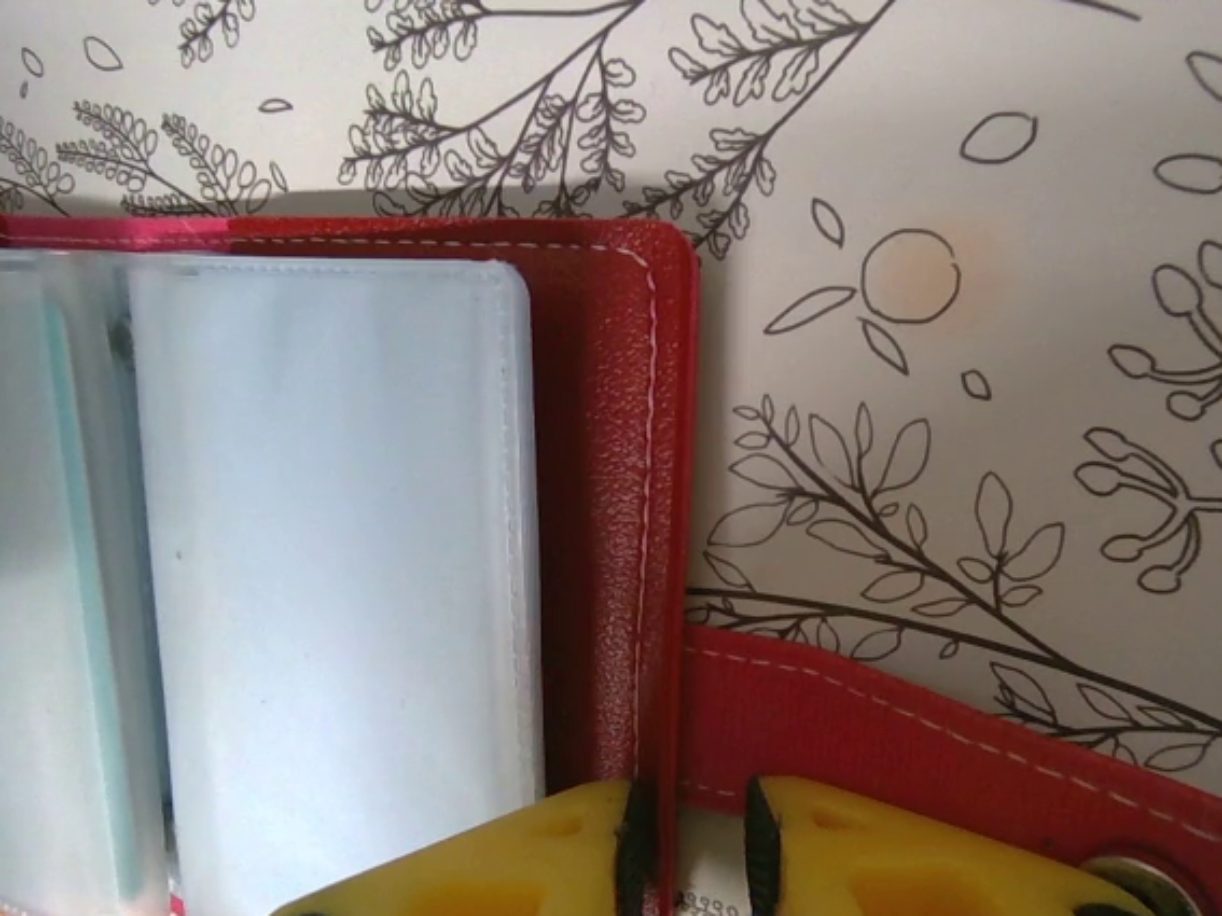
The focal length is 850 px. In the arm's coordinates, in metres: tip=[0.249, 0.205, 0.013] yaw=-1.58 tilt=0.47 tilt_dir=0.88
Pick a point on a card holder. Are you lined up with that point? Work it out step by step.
Card holder: pixel (339, 408)
Where the gripper would land: (701, 811)
Gap right in the image: about -0.034 m
Gap up in the image: about 0.046 m
Image right, in the arm's axes = (cos(yaw), sin(yaw)) = (cos(-1.58), sin(-1.58)) = (-0.009, -1.000)
Image up, in the arm's axes = (-sin(yaw), cos(yaw)) = (1.000, -0.009)
Move = gap right * image right + gap up * image up = -0.034 * (-0.009, -1.000) + 0.046 * (1.000, -0.009) = (0.046, 0.034) m
New position = tip + move = (0.249, 0.205) + (0.046, 0.034) = (0.295, 0.239) m
Distance to move = sqrt(0.046^2 + 0.034^2) = 0.057 m
Lined up (within 0.02 m)? 0.057 >= 0.02, so no
